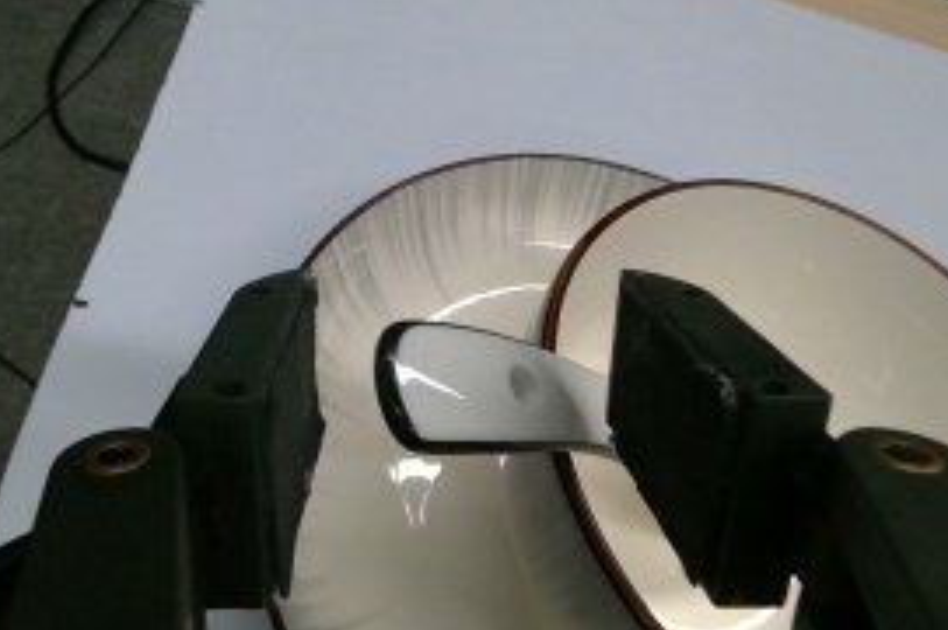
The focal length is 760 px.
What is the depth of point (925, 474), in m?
0.07
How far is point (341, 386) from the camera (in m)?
0.18
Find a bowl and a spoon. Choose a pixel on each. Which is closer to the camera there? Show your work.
Bowl: at (862, 386), depth ≈ 16.9 cm
Spoon: at (480, 390), depth ≈ 10.7 cm
Comparison: 10.7 < 16.9
Answer: spoon
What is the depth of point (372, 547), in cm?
16.5
